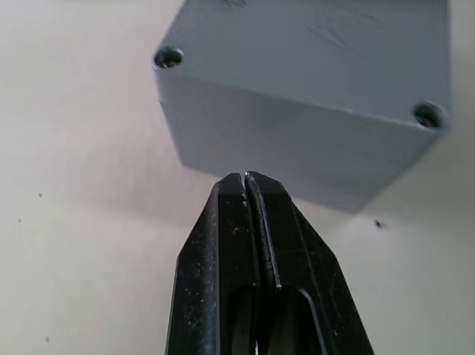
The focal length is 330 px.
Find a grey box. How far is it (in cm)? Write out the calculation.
Pixel: (301, 66)
Edges: (157, 83), (448, 83)
Span in the image = 448 - 157 = 291 px
Actual span ≈ 7.9 cm
Depth = focal length * actual span / span in the image = 330 * 7.9 / 291 = 9.0 cm
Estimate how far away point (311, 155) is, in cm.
10.2
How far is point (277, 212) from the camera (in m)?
0.072
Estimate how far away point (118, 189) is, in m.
0.136
